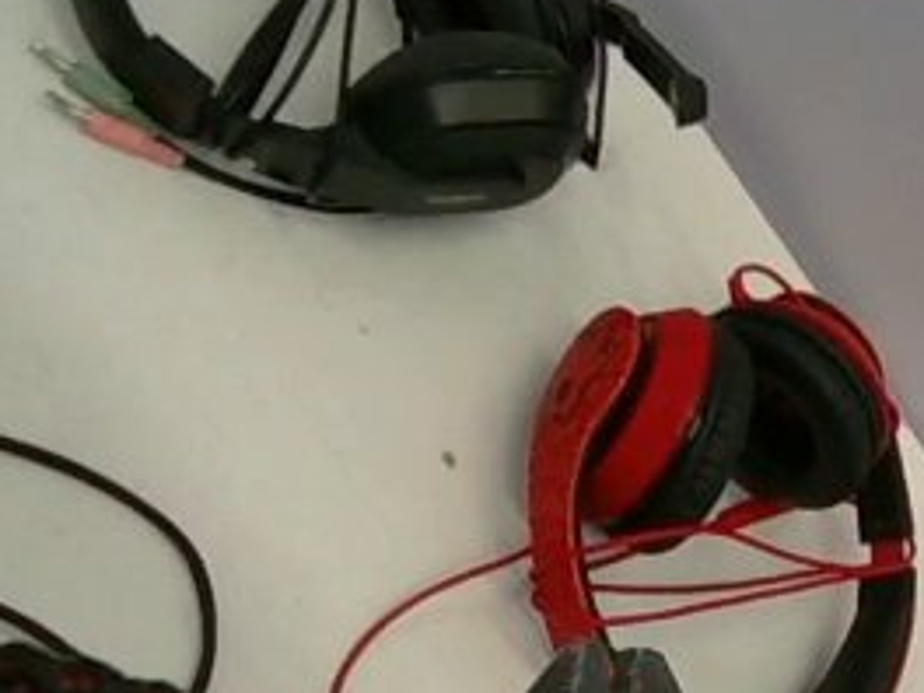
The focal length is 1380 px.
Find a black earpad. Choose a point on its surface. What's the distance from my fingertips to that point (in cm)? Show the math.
Where the fingertips would meet: pixel (607, 681), depth ≈ 14.9 cm
Black earpad: pixel (817, 439), depth ≈ 52.2 cm
Forward = object depth - fingertip depth = 52.2 - 14.9 = 37.3 cm
Right of the fingertips ≈ 6.4 cm
Down from the fingertips ≈ -5.0 cm
Distance = √(forward² + right² + down²) = √(37.3² + 6.4² + (-5.0)²) = 38.2 cm
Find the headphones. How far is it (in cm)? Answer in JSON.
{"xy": [474, 120], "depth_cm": 46.7}
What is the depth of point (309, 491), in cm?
46.9
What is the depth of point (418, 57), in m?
0.460
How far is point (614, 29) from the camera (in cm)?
51.7
